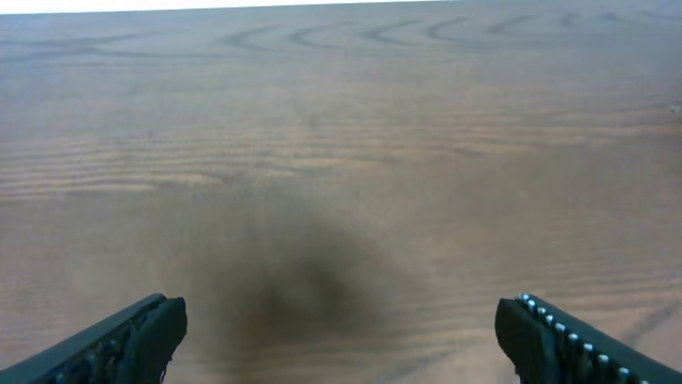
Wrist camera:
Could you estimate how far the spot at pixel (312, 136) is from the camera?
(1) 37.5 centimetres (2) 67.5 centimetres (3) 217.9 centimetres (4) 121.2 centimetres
(1)

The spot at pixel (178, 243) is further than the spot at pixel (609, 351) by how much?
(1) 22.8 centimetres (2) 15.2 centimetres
(1)

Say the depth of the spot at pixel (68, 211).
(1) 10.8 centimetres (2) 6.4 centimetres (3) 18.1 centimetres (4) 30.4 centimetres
(4)

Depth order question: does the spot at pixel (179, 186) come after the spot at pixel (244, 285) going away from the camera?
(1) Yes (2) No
(1)

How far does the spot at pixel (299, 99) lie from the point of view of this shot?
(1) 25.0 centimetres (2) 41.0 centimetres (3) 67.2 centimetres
(2)

